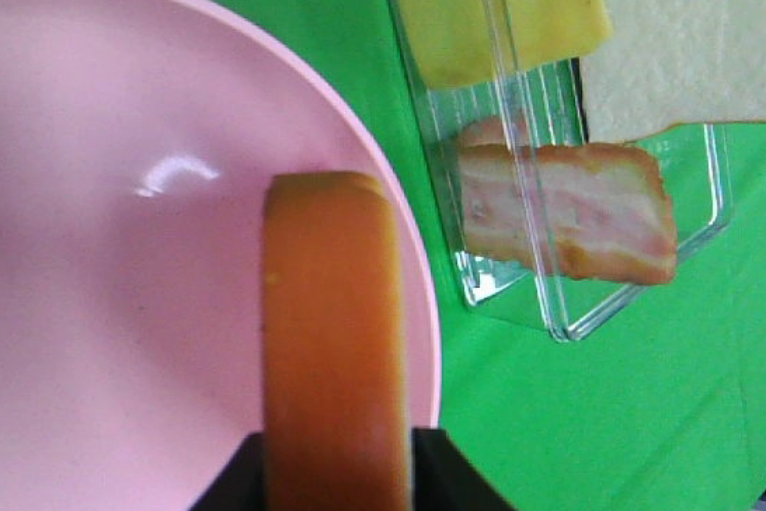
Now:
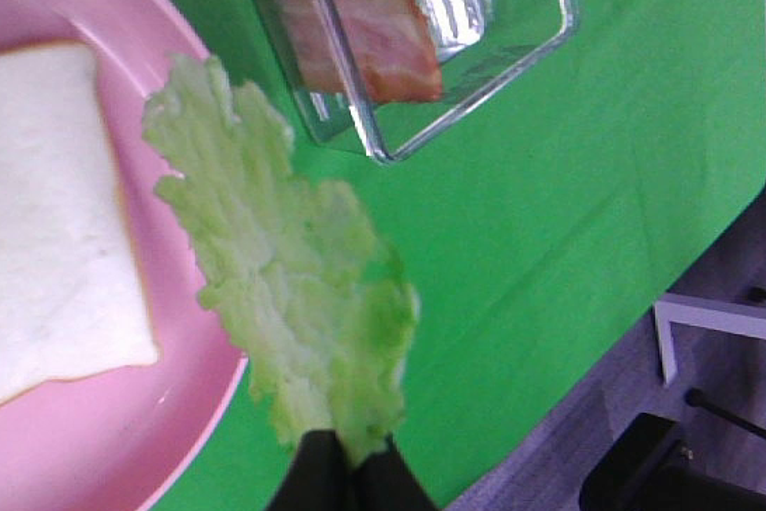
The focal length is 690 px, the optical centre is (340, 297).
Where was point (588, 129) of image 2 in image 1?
[702, 318]
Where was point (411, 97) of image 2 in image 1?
[626, 278]
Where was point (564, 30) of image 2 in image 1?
[714, 220]
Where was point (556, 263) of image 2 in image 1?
[669, 455]
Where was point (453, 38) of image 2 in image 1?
hidden
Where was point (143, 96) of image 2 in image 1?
hidden
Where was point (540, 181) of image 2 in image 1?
[659, 367]
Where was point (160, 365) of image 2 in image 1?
out of view
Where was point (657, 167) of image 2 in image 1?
[758, 363]
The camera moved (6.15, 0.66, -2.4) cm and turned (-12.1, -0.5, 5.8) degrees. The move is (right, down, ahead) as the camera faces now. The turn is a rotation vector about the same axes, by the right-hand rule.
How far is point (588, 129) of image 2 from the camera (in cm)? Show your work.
Same point in image 1: (702, 318)
Lens distortion: small
Without the rotation = (702, 318) rotated by (12.1, 0.5, -5.8) degrees = (711, 132)
Shift in x = 711 - 588 = 123 px
Pixels from centre = 711 - 340 = 371 px
Depth = (focal length * move right - pixels from centre * move ahead) / shift = (690 * 6.15 - 371 * (-2.4)) / 123 = (4243.5 - (-890.4)) / 123 = 5133.9 / 123 = 41.7 cm
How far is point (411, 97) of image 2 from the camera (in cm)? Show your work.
Same point in image 1: (626, 278)
Lens distortion: small
Without the rotation = (626, 278) rotated by (12.1, 0.5, -5.8) degrees = (632, 98)
Shift in x = 632 - 411 = 221 px
Pixels from centre = 632 - 340 = 292 px
Depth = (focal length * move right - pixels from centre * move ahead) / shift = (690 * 6.15 - 292 * (-2.4)) / 221 = (4243.5 - (-700.8)) / 221 = 4944.3 / 221 = 22.4 cm
